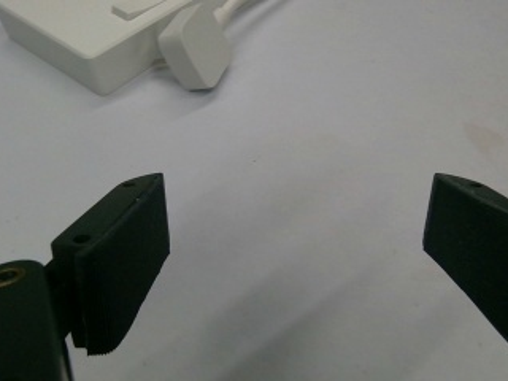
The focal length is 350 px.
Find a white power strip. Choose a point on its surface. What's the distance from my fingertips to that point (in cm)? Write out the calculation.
Where the fingertips would meet: at (305, 196), depth: about 11.2 cm
White power strip: at (100, 38), depth: about 17.6 cm
Forward = object depth - fingertip depth = 17.6 - 11.2 = 6.4 cm
Right of the fingertips: about -10.0 cm
Down from the fingertips: about -8.0 cm
Straight-line distance = sqrt(forward^2 + right^2 + down^2) = sqrt(6.4^2 + (-10.0)^2 + (-8.0)^2) = 14.3 cm
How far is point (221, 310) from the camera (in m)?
0.13
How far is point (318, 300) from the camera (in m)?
0.13
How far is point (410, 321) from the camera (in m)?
0.13
